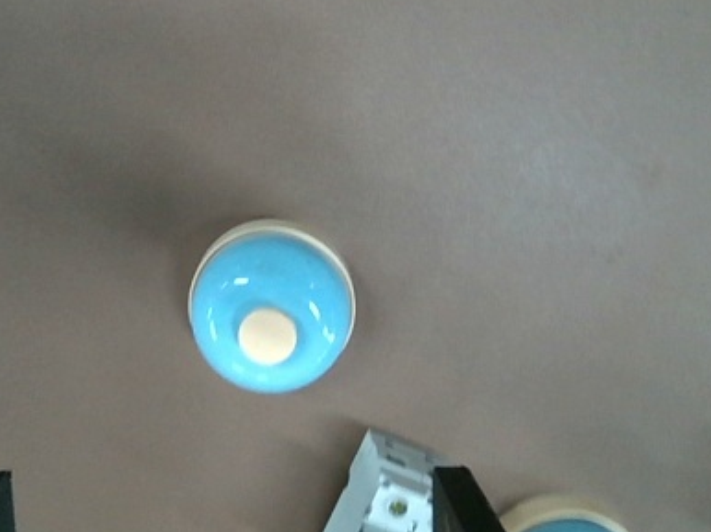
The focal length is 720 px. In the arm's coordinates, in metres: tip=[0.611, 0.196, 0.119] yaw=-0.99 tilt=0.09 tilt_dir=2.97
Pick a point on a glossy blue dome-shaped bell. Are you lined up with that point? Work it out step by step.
Glossy blue dome-shaped bell: at (271, 302)
Where the gripper would land: (250, 354)
Error right in the picture ≈ 0.007 m
Error up in the picture ≈ 0.017 m
Picture right, in the arm's axes = (cos(yaw), sin(yaw)) = (cos(-0.99), sin(-0.99)) = (0.549, -0.836)
Picture up, in the arm's axes = (-sin(yaw), cos(yaw)) = (0.836, 0.549)
Move = error right × picture right + error up × picture up = 0.007 × (0.549, -0.836) + 0.017 × (0.836, 0.549) = (0.018, 0.003) m
Goal = tip + move = (0.611, 0.196) + (0.018, 0.003) = (0.629, 0.199) m
Length of the move = √(0.018² + 0.003²) = 0.018 m
Lined up (within 0.02 m)? 0.018 < 0.02, so yes
